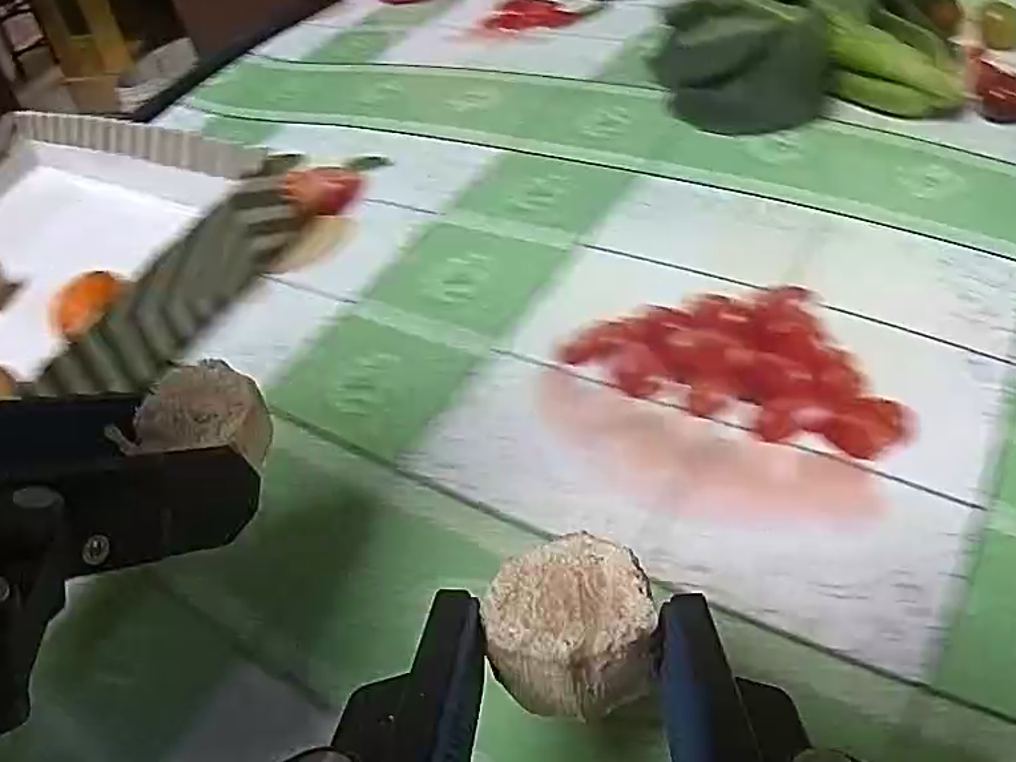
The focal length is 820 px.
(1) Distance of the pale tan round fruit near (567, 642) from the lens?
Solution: 110 mm
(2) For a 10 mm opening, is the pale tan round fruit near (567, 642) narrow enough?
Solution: nope
